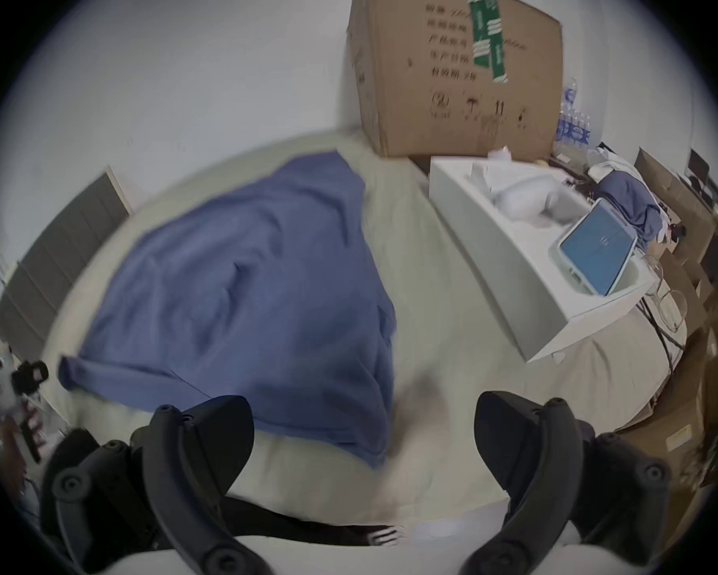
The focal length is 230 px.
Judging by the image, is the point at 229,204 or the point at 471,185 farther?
the point at 229,204

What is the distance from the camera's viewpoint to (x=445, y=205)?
0.276 metres

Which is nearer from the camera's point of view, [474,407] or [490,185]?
[474,407]

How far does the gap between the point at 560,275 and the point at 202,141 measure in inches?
53.81

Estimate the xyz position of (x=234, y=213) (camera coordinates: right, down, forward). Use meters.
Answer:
(-0.213, -0.127, 0.339)

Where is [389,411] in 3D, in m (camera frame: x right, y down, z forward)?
(0.022, 0.087, 0.144)

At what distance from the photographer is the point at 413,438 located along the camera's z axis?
0.131 m

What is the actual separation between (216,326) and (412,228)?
0.256 meters

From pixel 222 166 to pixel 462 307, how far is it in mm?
1068

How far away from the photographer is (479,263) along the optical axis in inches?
8.63

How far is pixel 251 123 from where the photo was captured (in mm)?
805

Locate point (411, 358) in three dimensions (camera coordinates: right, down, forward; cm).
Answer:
(4.2, 5.6, 17.2)

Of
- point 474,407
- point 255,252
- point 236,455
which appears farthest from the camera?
point 255,252

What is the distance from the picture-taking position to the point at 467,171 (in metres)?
0.248

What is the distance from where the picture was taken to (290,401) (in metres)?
0.172

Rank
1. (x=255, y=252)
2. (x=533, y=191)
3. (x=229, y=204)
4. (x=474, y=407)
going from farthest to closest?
(x=229, y=204) → (x=255, y=252) → (x=533, y=191) → (x=474, y=407)

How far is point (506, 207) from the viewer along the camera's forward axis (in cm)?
18.0

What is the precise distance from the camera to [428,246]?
25.3cm

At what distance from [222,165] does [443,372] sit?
1131mm

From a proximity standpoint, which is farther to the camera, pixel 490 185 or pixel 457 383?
pixel 490 185

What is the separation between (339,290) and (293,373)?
95mm

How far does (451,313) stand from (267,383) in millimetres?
181

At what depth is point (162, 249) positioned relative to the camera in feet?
1.058
